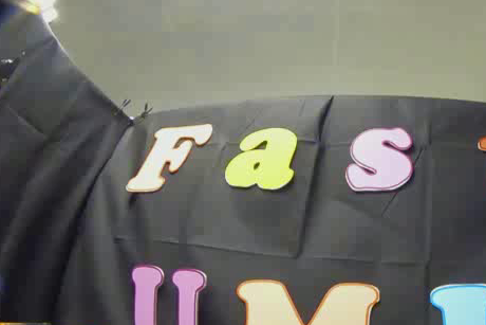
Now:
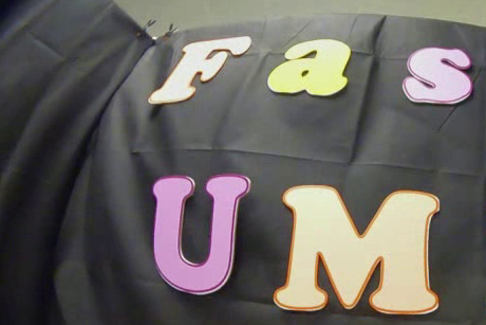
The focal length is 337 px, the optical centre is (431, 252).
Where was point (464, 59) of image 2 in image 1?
[405, 139]
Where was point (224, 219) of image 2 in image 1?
[188, 309]
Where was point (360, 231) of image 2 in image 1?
[305, 322]
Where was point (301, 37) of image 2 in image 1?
[255, 125]
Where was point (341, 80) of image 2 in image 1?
[288, 173]
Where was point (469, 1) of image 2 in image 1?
[438, 65]
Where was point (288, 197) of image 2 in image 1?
[242, 291]
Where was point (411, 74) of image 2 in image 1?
[353, 161]
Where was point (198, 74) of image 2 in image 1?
[166, 164]
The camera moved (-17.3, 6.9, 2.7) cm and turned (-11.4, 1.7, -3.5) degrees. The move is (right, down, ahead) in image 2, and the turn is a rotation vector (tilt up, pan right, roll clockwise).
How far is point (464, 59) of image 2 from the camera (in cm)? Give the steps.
Same point in image 1: (405, 139)
Lens distortion: too large to triangulate
Depth ~ 86.4 cm
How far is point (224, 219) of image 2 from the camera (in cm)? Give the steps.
Same point in image 1: (188, 309)
Lens distortion: too large to triangulate
Depth ~ 64.7 cm
